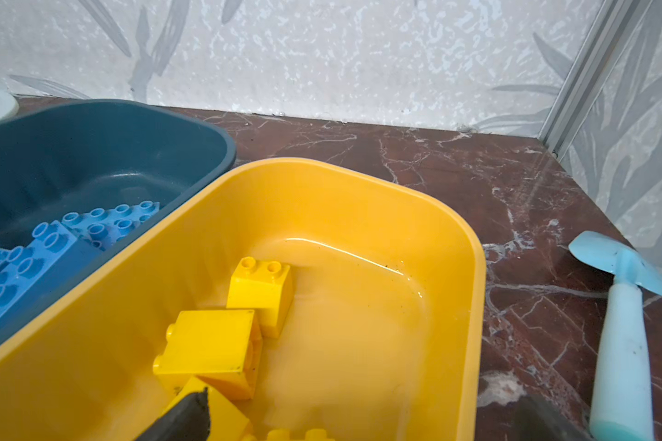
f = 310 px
Relative to the end effector, the blue studded rectangular brick located at [103, 225] falls on the left.
The axial distance from the jaws to the blue studded rectangular brick located at [103, 225] is 0.127 metres.
The forward offset of the yellow tub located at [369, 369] from the gripper's fingertips along the tool axis is 0.065 metres.
